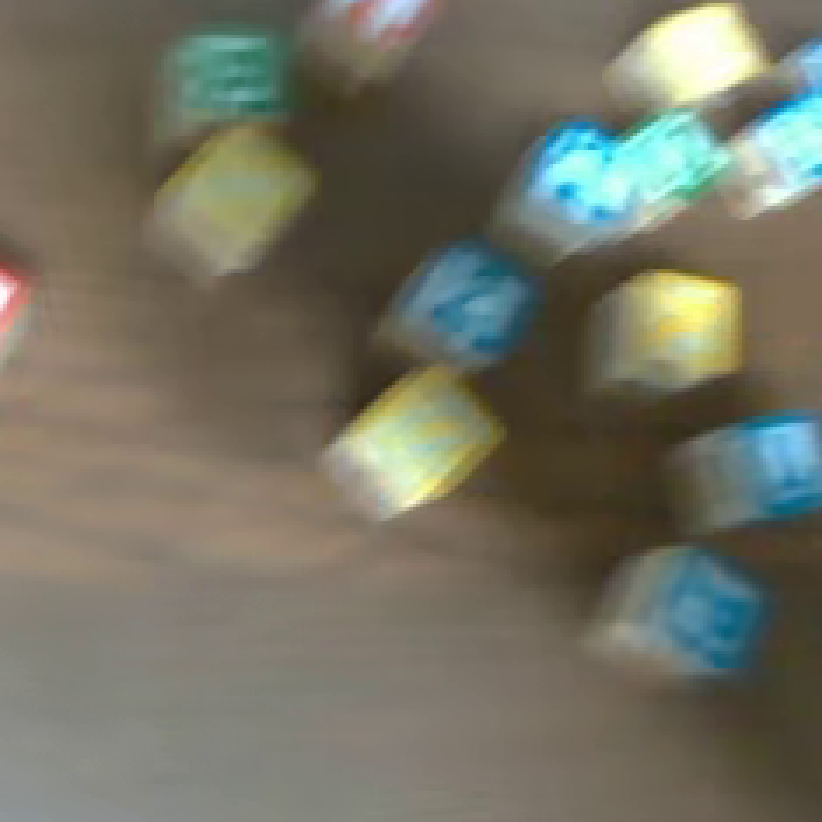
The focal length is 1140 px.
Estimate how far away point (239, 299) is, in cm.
37.1
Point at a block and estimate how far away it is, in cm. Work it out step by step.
Pixel: (404, 452)
Edge pixels: (370, 405), (452, 487)
Apparent size = sqrt((452 - 370)^2 + (487 - 405)^2) = 116 px
Physical size: about 3.4 cm
Distance = focal length * physical size / apparent size = 1140 * 3.4 / 116 = 33.4 cm
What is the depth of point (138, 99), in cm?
38.4
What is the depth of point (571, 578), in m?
0.37
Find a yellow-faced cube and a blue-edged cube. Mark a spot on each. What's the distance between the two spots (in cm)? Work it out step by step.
Yellow-faced cube: at (232, 197), depth: about 35.0 cm
Blue-edged cube: at (459, 313), depth: about 38.3 cm
Offset across the image: about 8.1 cm
Depth offset = 38.3 - 35.0 = 3.3 cm
Distance = sqrt(offset across the image^2 + depth offset^2) = sqrt(8.1^2 + 3.3^2) = 8.7 cm
